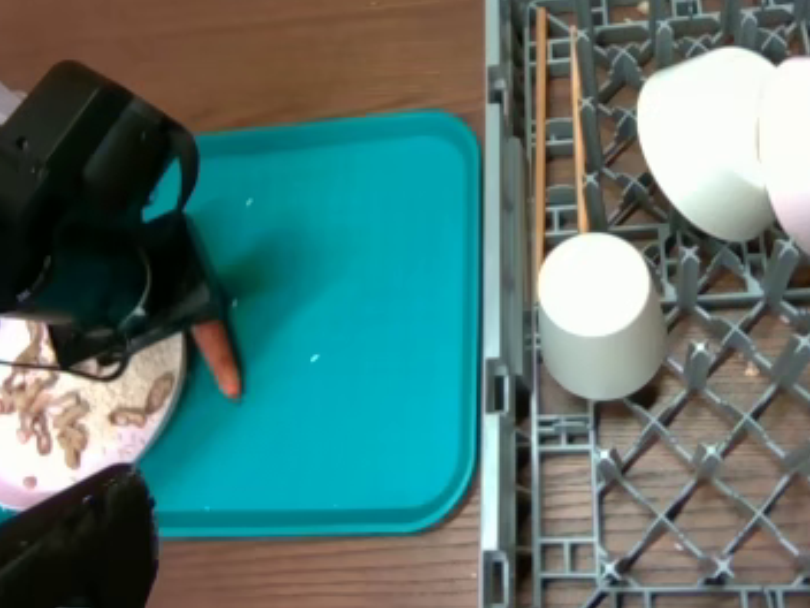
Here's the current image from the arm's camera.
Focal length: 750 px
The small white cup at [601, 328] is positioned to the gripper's right.
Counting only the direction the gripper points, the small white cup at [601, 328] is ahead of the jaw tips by 242 millimetres.
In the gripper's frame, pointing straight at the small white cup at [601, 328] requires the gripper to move down.
